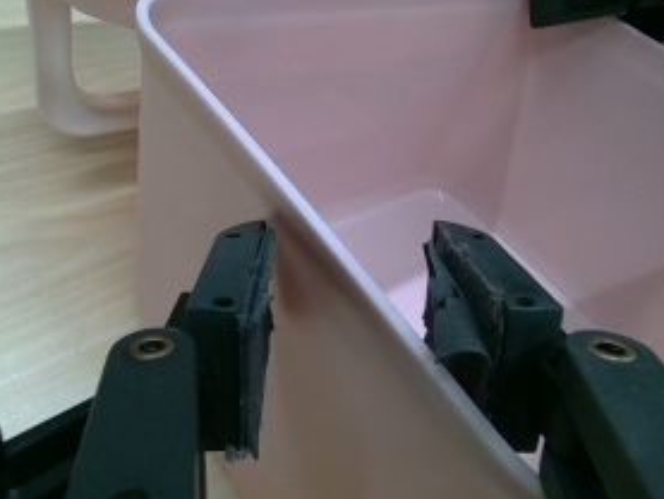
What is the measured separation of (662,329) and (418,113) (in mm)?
153

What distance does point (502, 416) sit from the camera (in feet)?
0.255

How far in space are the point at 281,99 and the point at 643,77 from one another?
0.541 feet

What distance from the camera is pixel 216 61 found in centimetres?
17.2

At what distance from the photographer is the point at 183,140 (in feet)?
0.392

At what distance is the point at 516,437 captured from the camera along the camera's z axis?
78mm

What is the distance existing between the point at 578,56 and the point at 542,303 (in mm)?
226

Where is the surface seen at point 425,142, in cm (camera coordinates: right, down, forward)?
(5.0, -5.8, 28.2)

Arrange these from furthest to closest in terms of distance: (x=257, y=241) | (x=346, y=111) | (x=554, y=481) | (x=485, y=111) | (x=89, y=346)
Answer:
(x=485, y=111) → (x=346, y=111) → (x=89, y=346) → (x=257, y=241) → (x=554, y=481)

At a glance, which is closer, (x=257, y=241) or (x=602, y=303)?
(x=257, y=241)

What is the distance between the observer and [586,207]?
0.269 m

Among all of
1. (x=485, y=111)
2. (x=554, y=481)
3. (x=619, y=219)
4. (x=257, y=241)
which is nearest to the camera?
(x=554, y=481)

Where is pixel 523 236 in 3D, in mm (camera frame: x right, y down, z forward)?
(107, -8, 297)

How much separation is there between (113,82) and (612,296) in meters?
0.302

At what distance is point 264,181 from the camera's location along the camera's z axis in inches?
3.69

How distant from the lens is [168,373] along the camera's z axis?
6.2cm

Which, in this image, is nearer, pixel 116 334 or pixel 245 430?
pixel 245 430

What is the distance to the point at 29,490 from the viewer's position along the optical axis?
0.196ft

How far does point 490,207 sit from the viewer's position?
308mm

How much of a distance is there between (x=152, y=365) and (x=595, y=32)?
0.264 metres

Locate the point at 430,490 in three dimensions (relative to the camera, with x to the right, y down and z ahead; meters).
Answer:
(0.015, 0.037, 0.082)

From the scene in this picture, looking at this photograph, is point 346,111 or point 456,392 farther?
point 346,111

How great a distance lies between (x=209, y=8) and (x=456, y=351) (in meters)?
0.132
